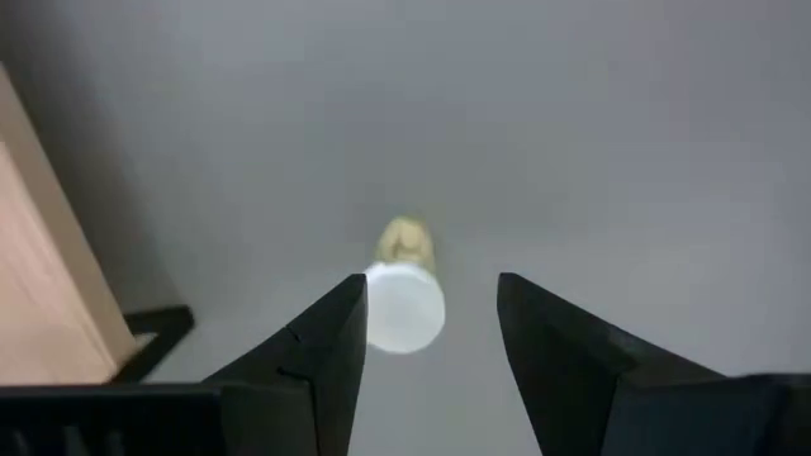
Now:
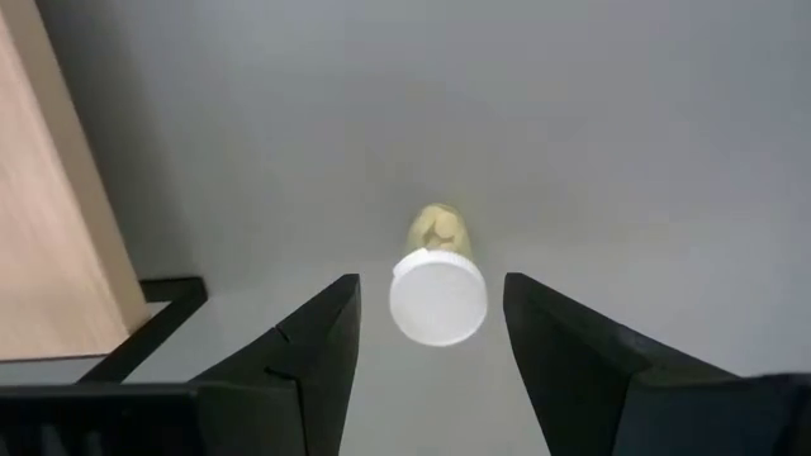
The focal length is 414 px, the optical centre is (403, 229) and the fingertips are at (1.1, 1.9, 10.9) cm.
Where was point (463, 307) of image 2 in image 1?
[423, 316]
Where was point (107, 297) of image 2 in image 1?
[94, 336]
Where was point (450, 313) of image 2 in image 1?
[412, 323]
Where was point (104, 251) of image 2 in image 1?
[86, 291]
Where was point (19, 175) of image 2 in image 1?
out of view
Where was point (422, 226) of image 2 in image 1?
[389, 238]
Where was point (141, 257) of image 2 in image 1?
[123, 291]
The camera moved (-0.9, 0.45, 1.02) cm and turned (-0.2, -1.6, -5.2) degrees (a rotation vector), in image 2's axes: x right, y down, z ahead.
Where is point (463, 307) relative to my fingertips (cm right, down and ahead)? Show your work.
Match in image 1: (423, 316)
Lens distortion: small
Without the rotation = (423, 316) rotated by (0.2, 1.6, 5.2) degrees = (427, 317)
Parallax in x = 427 − 463 = -36 px
Pixels from centre = 427 − 403 = 24 px
Depth = (focal length × move right − pixels from centre × move ahead) / parallax = (414 × (-0.9) − 24 × 1.02) / (-36) = (-372.6 − 24.48) / (-36) = -397.08 / (-36) = 11.0 cm
Right of the camera = (x − centre x) × depth / focal length = (463 − 403) × 11.0 / 414 = 1.6 cm
Down from the camera = (y − centre y) × depth / focal length = (307 − 229) × 11.0 / 414 = 2.1 cm
Offset = (right, down, depth) − fingertips = (1.6, 2.1, 11.0) − (1.1, 1.9, 10.9) = (0.5, 0.2, 0.1) cm
Between the fingers? yes
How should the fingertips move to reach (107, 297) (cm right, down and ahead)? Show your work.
Match in image 1: (94, 336)
Lens distortion: small
Without the rotation = (94, 336) rotated by (0.2, 1.6, 5.2) degrees = (104, 305)
Parallax in y = 305 − 297 = 8 px, too small to triangulate
Depth by eye ≈ 13.7 cm
Right of the camera ≈ -10.0 cm
Down from the camera ≈ 2.3 cm
Offset = (right, down, depth) − fingertips = (-10.0, 2.3, 13.7) − (1.1, 1.9, 10.9) = (-11.1, 0.4, 2.8) cm
Between the fingers? no
